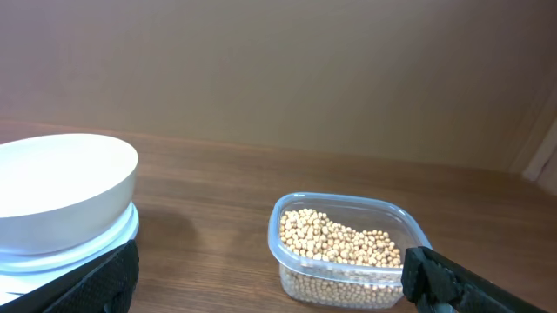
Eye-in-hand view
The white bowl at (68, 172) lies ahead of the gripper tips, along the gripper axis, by 24.0 cm.
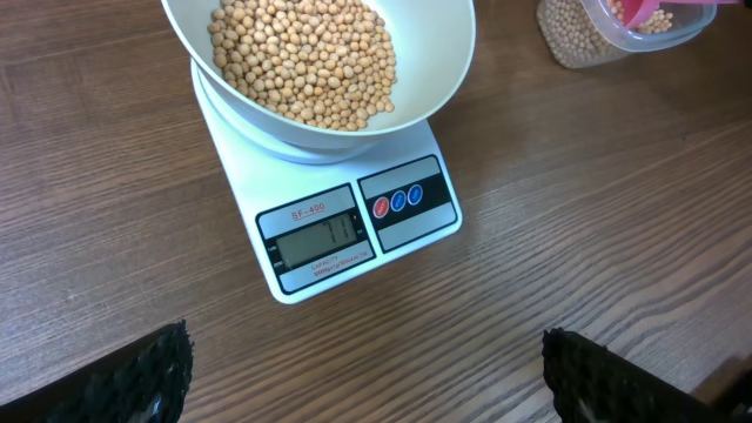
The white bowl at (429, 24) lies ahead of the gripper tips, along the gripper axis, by 21.0 cm.
